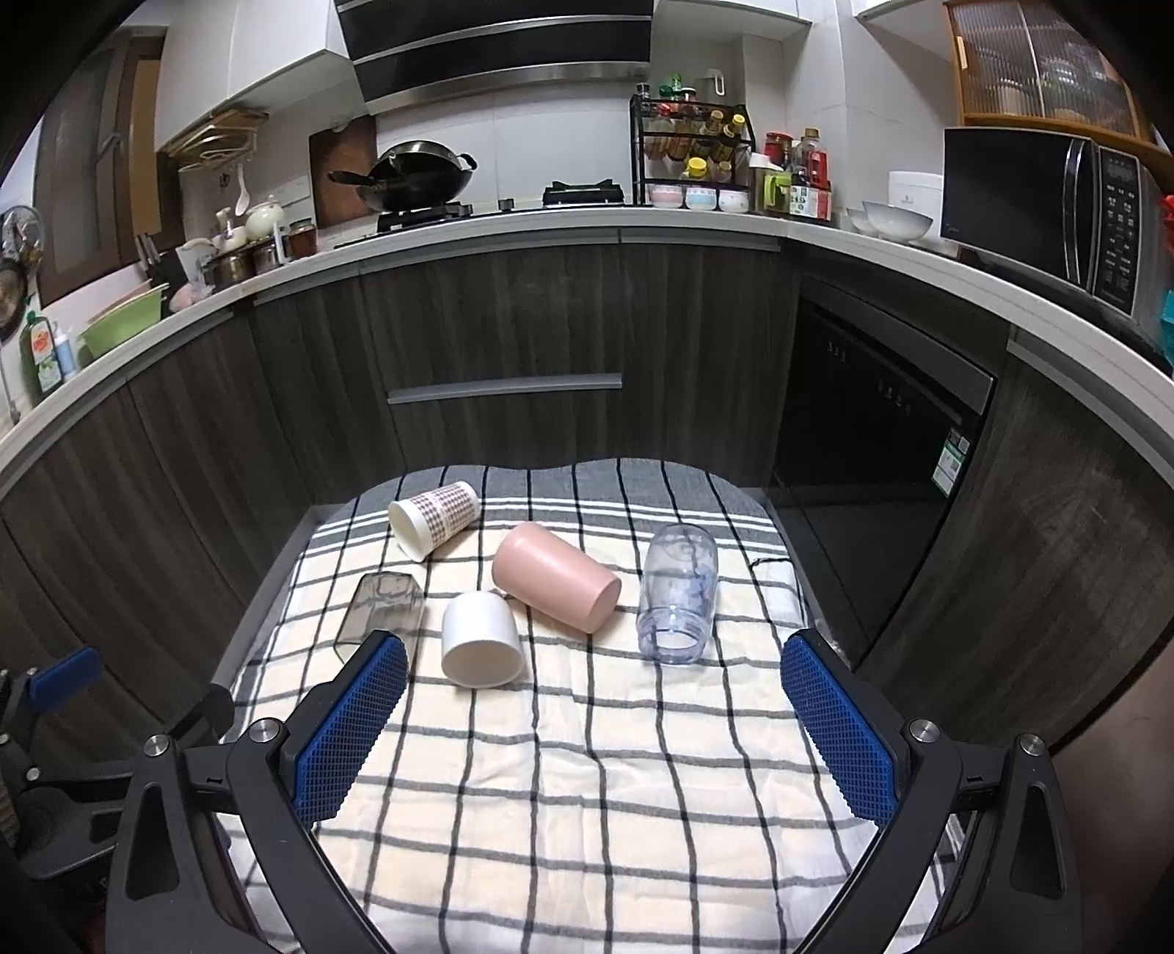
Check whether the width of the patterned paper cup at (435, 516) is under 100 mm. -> Yes
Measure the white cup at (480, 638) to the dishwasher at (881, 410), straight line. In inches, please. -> 26.7 in
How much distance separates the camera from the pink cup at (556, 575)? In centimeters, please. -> 39.5 cm
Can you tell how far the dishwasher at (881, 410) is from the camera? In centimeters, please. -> 62.1 cm
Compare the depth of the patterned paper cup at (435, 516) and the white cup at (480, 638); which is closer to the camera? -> The white cup
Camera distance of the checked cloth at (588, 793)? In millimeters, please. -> 287 mm
